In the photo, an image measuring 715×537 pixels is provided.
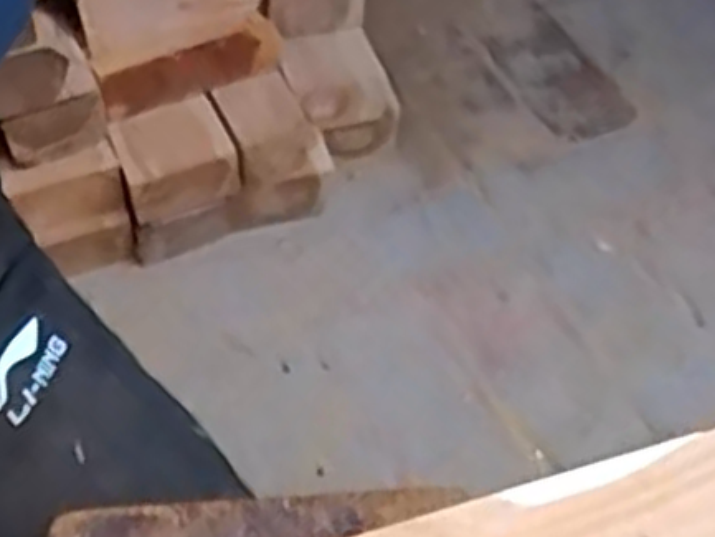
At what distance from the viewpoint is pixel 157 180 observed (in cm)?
101.3

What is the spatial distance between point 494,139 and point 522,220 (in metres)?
0.12

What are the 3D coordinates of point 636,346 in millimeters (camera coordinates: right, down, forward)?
(268, 72, 1128)

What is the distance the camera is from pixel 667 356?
3.696ft

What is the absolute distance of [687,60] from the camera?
1.35 m

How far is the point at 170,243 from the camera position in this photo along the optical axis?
42.87 inches

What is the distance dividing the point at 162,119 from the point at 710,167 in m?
0.60

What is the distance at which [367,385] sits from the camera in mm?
1040

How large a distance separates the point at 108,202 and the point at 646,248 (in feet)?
1.85

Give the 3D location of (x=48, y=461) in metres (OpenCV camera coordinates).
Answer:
(-0.125, 0.078, 0.430)

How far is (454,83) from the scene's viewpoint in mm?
1314

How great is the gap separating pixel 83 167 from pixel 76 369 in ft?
1.94

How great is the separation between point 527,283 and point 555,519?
0.82m

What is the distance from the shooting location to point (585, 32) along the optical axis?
1.36 meters

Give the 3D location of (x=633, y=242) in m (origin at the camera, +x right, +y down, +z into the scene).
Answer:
(0.283, -0.032, 1.191)

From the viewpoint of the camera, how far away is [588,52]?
133.6 centimetres

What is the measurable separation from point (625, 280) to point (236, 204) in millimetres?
406

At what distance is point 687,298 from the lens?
116.6 centimetres
